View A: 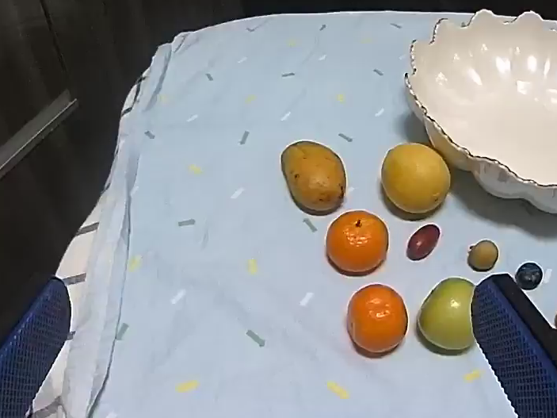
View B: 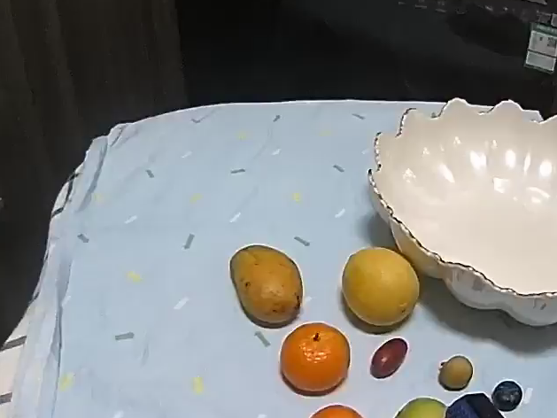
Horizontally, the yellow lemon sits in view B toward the right.
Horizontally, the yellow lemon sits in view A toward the right.
